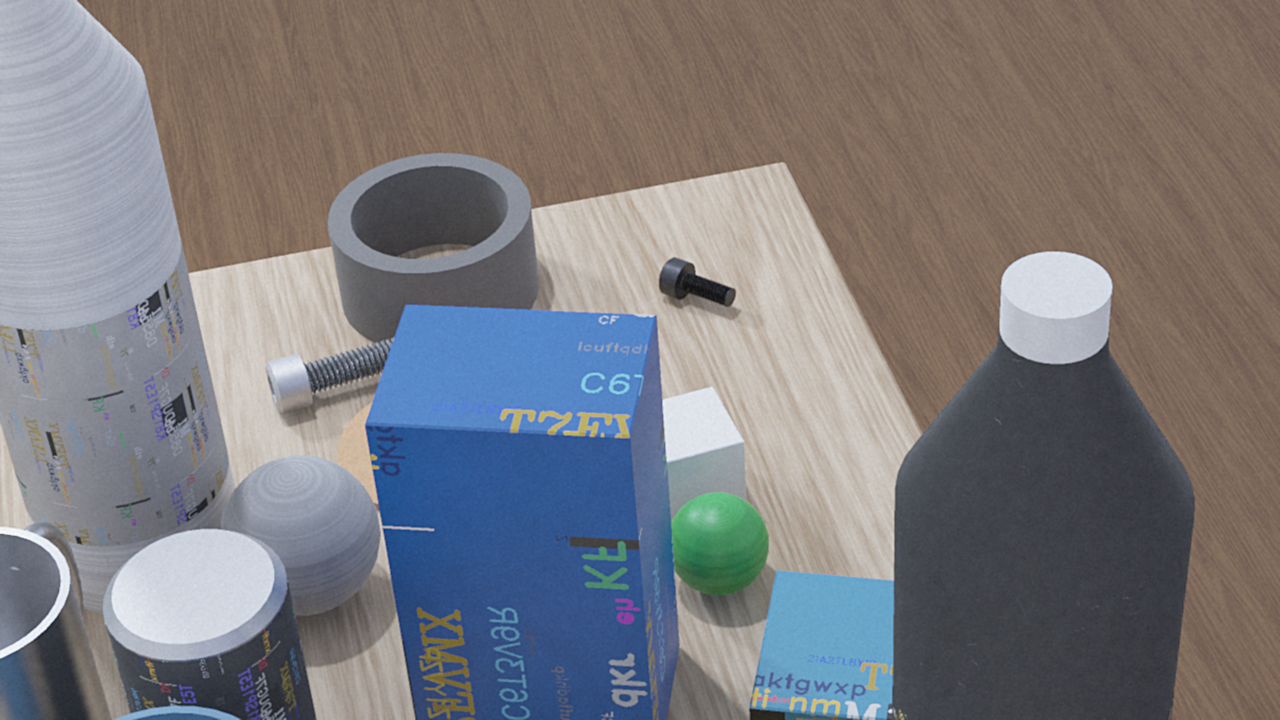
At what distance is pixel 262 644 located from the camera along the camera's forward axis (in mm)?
865

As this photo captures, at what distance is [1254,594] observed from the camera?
195.8 centimetres

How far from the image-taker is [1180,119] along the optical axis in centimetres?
247.8

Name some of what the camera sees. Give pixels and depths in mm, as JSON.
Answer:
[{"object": "bottle", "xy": [1041, 526], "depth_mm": 687}, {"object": "ball", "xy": [310, 527], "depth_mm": 991}]

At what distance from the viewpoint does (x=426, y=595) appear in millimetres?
908

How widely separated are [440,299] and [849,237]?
49.28 inches

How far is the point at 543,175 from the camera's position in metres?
2.468

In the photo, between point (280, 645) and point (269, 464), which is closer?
point (280, 645)

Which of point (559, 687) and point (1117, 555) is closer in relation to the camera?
point (1117, 555)

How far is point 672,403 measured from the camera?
3.493 ft

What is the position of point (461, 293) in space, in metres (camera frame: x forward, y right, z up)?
(1.145, -0.084, 0.031)

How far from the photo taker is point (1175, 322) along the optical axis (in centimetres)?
222.9

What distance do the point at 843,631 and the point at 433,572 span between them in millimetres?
172

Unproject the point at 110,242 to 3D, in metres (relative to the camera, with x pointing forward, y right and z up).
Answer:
(0.928, -0.201, 0.045)

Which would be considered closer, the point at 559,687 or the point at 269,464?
the point at 559,687

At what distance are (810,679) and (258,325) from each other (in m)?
0.376

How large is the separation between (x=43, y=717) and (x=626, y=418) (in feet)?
0.798

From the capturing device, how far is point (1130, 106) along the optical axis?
2.502m
